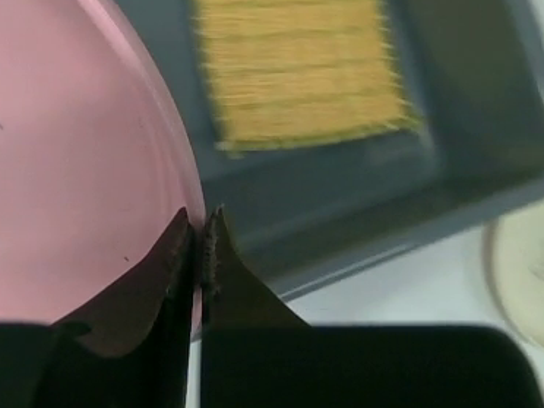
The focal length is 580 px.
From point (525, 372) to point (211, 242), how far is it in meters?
0.084

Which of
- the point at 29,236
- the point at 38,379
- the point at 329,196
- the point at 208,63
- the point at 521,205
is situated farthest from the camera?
the point at 329,196

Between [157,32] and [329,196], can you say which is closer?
[157,32]

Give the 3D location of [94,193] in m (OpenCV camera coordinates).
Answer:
(-0.050, -0.003, 0.160)

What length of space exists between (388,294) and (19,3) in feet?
1.726

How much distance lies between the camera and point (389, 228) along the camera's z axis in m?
0.471

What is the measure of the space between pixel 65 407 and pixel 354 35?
59.2 centimetres

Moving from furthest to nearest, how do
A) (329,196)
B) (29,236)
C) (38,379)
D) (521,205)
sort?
1. (329,196)
2. (521,205)
3. (29,236)
4. (38,379)

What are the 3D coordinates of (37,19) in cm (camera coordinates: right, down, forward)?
(-5.8, -4.5, 13.4)

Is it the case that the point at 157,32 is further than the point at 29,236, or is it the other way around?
the point at 157,32

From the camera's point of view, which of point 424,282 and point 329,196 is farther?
point 424,282

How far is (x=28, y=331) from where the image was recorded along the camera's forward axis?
0.034m

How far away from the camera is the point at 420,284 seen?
62.3 centimetres

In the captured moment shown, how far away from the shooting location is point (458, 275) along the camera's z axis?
25.34 inches

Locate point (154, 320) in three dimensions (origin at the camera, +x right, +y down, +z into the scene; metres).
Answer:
(-0.016, 0.015, 0.077)

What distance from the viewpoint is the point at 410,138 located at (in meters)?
0.624

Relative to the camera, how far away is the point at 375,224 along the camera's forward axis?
50.7 centimetres

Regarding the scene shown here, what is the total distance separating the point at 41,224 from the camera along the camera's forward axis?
171mm

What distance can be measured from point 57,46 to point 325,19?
18.90 inches

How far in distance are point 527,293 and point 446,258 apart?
0.115 meters

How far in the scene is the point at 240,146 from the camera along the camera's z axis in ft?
1.731

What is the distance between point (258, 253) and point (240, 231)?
0.117 feet

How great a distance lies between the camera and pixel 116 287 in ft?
0.300
